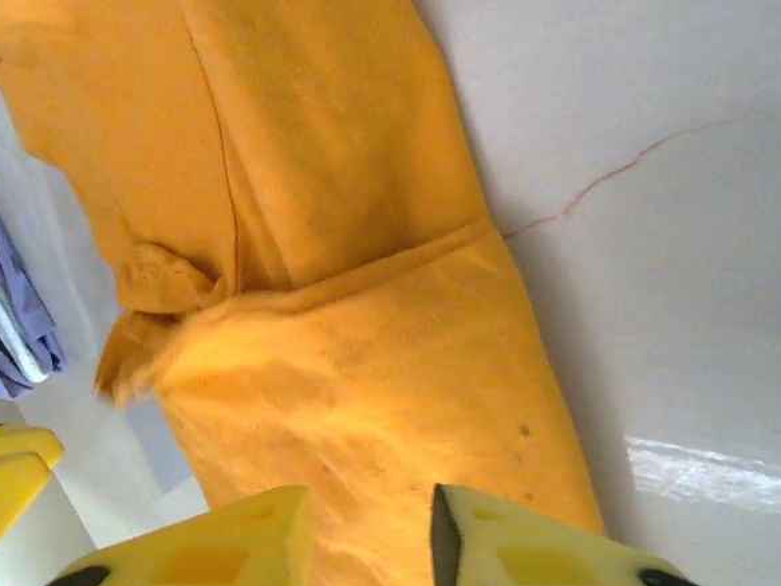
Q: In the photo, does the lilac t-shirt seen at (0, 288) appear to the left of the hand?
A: yes
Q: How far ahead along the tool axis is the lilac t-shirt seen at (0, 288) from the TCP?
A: Roughly 27.3 cm ahead of the tips.
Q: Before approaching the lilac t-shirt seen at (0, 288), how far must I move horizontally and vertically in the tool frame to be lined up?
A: It's 26.6 cm left and 7.5 cm down in the gripper's frame.
